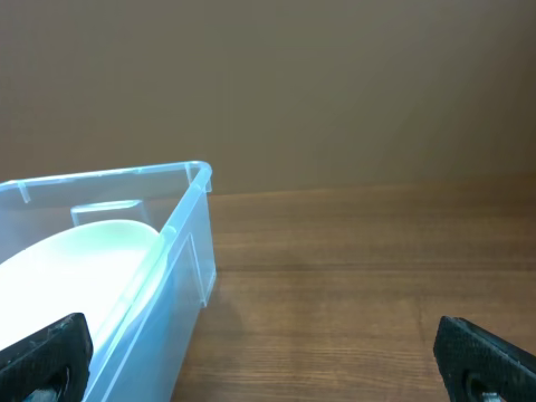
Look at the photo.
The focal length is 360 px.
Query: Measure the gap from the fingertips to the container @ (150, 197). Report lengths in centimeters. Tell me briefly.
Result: Distance from the fingertips to the container @ (150, 197): 35.2 cm.
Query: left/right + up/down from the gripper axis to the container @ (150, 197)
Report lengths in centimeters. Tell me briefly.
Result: Move 14.2 cm left and 9.8 cm down.
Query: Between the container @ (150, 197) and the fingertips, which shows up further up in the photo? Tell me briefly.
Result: In the photo, the container @ (150, 197) appears further up.
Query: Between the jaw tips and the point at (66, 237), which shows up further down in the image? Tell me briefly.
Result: The jaw tips are further down in the image.
